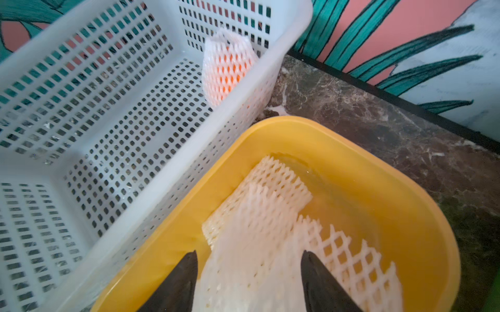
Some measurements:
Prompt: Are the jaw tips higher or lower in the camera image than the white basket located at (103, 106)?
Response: lower

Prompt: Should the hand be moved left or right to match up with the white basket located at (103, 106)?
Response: left

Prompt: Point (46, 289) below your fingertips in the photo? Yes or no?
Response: yes

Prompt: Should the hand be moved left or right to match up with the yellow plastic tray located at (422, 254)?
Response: right

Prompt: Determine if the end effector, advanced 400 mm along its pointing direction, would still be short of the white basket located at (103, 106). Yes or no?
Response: no

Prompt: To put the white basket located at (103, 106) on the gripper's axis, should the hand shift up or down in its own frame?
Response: up

